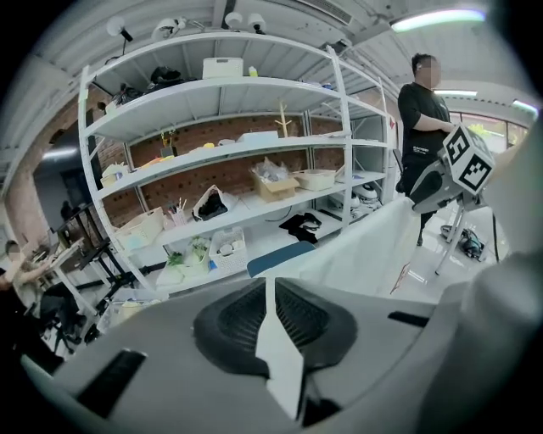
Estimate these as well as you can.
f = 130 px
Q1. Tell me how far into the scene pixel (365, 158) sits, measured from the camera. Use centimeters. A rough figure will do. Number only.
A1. 168

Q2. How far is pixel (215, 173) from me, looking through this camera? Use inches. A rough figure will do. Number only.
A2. 48

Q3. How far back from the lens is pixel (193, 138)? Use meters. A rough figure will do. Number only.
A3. 1.02

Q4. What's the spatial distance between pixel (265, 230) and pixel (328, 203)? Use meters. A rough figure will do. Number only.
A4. 0.93

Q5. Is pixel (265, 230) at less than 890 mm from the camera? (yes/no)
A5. No

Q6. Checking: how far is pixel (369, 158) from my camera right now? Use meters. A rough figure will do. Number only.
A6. 1.62

